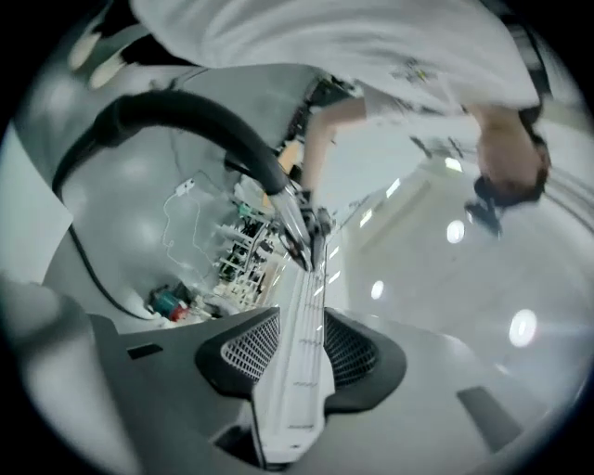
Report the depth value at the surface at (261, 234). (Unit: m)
2.849 meters
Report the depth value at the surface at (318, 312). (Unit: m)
4.734 meters
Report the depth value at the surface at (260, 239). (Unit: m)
2.970 meters
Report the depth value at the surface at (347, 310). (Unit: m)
5.383 meters
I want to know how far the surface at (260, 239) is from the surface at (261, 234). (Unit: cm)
17.6 centimeters
